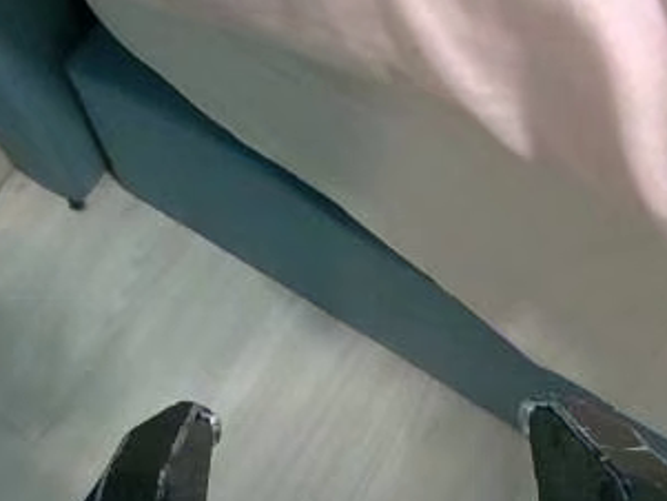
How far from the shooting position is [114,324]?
0.785m

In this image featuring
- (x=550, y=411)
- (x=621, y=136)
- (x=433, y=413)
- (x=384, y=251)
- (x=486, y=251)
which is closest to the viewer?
(x=550, y=411)

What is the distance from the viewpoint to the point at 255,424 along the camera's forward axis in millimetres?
741

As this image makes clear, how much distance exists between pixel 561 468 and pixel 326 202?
0.456 meters

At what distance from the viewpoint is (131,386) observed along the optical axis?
0.761m

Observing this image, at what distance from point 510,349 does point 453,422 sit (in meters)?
0.184

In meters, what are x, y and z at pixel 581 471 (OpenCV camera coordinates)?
(0.025, 0.022, 0.091)

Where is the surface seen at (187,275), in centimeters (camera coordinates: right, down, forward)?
(-12.7, 2.2, 79.9)

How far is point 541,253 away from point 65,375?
0.478 m

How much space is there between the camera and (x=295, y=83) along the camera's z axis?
0.422 meters

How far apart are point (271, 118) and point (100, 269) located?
1.241ft

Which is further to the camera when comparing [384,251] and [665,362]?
[384,251]

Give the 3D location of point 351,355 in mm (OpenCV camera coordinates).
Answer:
(16, 88, 760)

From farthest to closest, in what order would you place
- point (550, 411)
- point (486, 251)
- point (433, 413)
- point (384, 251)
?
point (433, 413) > point (384, 251) > point (486, 251) > point (550, 411)

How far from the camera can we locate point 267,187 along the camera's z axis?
0.575m

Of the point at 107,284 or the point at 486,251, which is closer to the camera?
the point at 486,251

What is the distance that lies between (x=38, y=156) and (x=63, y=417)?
21.6 centimetres

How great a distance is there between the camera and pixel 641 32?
0.282 metres

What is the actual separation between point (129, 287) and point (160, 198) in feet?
0.313

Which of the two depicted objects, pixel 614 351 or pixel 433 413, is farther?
pixel 433 413

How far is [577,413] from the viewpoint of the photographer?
10.0 cm

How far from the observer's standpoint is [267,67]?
0.426m

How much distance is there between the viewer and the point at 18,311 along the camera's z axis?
0.794m
